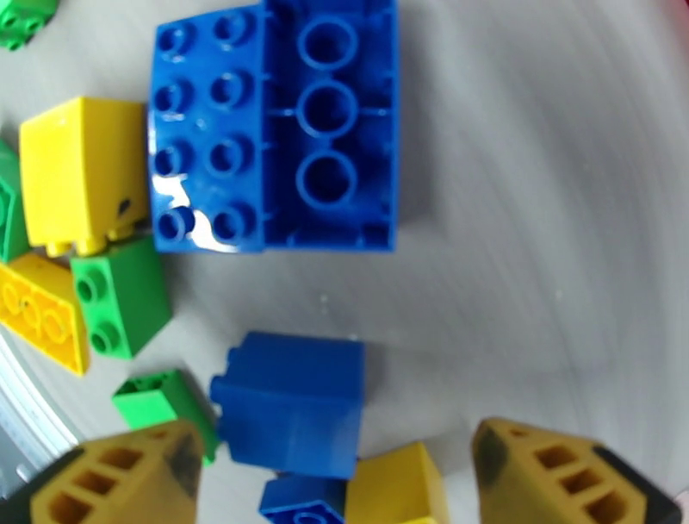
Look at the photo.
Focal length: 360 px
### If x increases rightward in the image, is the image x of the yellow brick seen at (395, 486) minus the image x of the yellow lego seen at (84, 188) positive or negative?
Positive.

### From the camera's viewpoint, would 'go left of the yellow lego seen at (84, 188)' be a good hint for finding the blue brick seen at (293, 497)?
No.

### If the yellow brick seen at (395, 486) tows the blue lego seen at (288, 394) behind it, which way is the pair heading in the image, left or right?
Right.

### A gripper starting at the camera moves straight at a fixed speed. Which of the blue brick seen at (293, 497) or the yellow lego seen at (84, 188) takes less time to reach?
The yellow lego.

